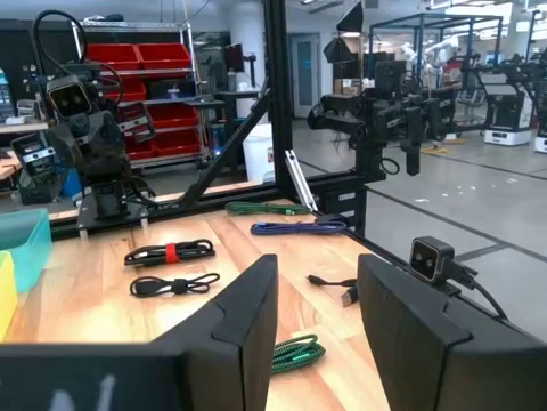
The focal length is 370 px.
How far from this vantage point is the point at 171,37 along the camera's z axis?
4569 mm

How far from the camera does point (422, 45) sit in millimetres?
4689

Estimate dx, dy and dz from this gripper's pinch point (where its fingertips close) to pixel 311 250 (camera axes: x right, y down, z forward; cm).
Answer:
(4.6, 5.0, 46.8)

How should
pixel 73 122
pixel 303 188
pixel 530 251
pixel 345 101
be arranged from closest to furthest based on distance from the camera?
pixel 73 122 < pixel 303 188 < pixel 345 101 < pixel 530 251

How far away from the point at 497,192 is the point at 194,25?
3.89 m

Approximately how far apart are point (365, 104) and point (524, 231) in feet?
8.17

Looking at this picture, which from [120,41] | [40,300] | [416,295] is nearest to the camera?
[416,295]

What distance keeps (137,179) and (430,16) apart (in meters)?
5.07

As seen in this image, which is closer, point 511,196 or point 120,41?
point 511,196

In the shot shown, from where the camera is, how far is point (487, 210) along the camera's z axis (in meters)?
3.05

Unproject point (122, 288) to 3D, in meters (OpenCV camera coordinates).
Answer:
(-0.205, 0.112, 0.506)

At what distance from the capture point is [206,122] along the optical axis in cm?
461.4

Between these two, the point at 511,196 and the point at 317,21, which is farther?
the point at 317,21

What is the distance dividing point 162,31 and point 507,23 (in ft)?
14.13

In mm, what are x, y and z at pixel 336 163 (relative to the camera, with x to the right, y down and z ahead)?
(803, -525, 4656)

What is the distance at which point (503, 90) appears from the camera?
4624mm

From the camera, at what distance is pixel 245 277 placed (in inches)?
3.46

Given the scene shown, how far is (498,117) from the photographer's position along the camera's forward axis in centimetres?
471.6

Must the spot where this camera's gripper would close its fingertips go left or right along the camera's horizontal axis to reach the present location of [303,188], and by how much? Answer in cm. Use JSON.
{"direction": "right", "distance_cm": 5.0}

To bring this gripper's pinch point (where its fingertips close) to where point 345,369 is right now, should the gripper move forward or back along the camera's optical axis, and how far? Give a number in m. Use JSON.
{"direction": "forward", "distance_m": 0.229}

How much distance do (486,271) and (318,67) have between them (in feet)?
14.27

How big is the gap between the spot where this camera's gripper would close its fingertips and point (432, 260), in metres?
0.38

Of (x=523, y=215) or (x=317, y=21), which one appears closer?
(x=523, y=215)

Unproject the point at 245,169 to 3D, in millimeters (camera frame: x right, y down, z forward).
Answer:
(-325, -422, 4387)

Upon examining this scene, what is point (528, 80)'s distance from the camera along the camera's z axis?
4438 millimetres

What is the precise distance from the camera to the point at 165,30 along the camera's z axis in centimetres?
452.7

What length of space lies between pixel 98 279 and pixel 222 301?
527 mm
